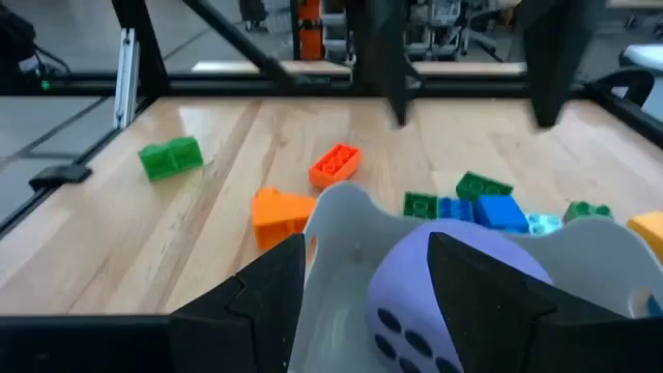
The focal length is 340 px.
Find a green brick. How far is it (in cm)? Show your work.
Location: (420, 207)
Edges: (404, 203), (438, 208)
Size in the image = √((438 - 404)² + (208 - 203)²) = 34 px
True size ≈ 3.1 cm
Depth = focal length × true size / size in the image = 340 × 3.1 / 34 = 31.0 cm
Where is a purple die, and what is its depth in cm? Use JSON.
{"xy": [408, 332], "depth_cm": 16.8}
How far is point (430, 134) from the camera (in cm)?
45.8
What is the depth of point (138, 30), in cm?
49.9
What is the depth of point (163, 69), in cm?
54.8
